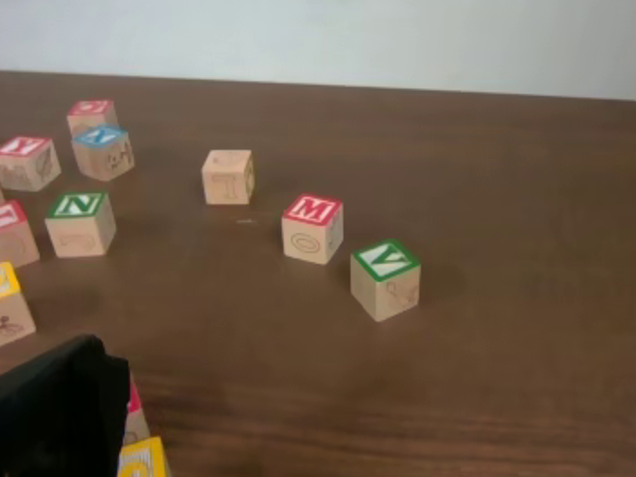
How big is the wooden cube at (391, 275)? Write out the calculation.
Actual size ≈ 4.4 cm
Edges: (353, 292), (420, 264)
Apparent size = √((420 − 353)² + (292 − 264)²) = 73 px
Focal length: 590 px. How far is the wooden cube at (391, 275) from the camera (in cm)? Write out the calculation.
Depth = focal length × actual size / apparent size = 590 × 4.4 / 73 = 35.6 cm
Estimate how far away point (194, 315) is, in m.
0.337
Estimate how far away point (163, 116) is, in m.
0.557
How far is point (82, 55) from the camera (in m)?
0.629
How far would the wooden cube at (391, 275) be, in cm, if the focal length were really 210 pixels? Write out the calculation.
Depth = focal length × actual size / apparent size = 210 × 4.4 / 73 = 12.7 cm
